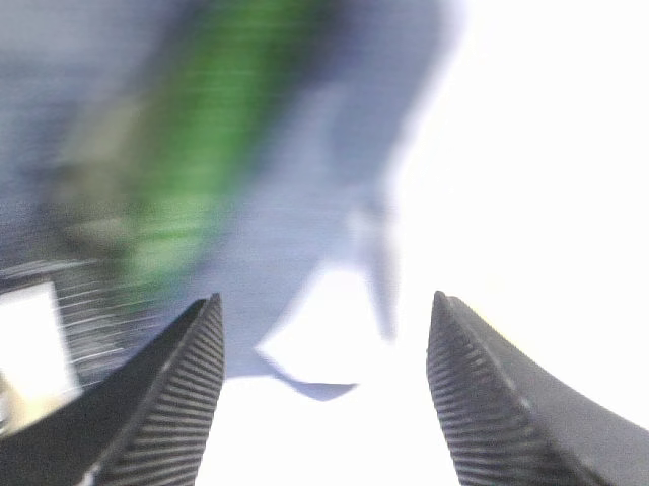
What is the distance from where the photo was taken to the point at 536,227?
21.5 centimetres

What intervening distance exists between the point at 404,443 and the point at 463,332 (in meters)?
0.184

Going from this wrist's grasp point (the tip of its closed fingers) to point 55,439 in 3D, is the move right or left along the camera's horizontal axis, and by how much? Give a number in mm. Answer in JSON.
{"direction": "left", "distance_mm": 34}

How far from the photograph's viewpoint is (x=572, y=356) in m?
0.209

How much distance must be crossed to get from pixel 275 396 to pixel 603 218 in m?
0.209

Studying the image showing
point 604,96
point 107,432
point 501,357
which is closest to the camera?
point 107,432

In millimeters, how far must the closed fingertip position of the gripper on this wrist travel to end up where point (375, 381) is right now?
156

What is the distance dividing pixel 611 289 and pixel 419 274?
0.080m

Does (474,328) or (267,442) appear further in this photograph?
(267,442)

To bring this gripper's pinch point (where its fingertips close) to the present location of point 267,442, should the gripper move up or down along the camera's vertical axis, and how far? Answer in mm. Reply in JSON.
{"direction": "down", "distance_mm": 112}

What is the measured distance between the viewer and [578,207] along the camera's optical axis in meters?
0.205

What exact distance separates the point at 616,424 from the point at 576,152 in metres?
0.160

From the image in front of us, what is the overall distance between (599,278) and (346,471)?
0.558 feet

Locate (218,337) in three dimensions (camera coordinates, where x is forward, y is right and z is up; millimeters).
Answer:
(115, -25, -26)

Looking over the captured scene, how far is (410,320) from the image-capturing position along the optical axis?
0.246m

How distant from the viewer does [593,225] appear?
0.662ft

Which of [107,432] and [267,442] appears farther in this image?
[267,442]

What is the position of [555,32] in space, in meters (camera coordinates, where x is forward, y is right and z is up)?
(0.209, 0.095, 0.080)

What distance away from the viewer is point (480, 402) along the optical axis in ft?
0.285

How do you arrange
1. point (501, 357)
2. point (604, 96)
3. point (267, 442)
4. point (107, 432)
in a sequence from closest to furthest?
point (107, 432)
point (501, 357)
point (604, 96)
point (267, 442)

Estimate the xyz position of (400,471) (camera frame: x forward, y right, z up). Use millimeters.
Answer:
(258, 38, -127)

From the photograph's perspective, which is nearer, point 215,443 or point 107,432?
point 107,432

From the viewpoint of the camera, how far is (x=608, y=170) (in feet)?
0.650

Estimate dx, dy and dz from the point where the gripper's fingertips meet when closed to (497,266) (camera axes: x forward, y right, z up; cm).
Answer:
(10.3, 7.8, 0.6)

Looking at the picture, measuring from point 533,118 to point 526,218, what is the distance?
0.042 meters

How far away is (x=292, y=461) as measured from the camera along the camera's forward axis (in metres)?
0.302

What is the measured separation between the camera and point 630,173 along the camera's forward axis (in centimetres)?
19.4
